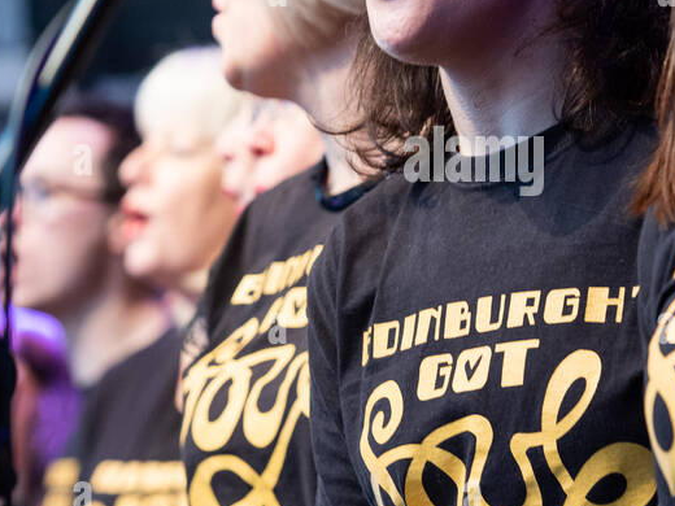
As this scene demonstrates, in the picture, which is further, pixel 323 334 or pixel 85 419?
pixel 85 419

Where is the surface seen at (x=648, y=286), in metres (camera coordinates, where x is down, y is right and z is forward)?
(0.03, 0.25, 1.33)

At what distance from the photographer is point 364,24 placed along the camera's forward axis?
6.16 ft

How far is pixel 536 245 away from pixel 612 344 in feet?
0.40

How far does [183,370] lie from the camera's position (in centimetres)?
211

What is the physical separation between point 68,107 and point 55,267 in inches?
14.1

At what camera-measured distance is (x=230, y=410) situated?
1.89m

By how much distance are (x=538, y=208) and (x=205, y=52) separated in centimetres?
165

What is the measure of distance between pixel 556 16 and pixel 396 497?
46cm

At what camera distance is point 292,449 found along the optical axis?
1.83 m

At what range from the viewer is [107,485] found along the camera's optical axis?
2.49 meters

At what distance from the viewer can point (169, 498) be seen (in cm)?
238

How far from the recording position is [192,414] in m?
1.94

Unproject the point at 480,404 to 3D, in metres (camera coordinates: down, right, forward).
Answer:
(0.13, 0.12, 1.41)

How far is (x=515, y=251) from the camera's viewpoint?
4.81ft

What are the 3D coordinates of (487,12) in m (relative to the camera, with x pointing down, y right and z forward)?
(-0.21, 0.13, 1.50)

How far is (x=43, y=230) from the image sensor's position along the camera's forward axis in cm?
335

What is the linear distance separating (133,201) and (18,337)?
22.0 inches

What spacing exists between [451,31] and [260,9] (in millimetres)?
484
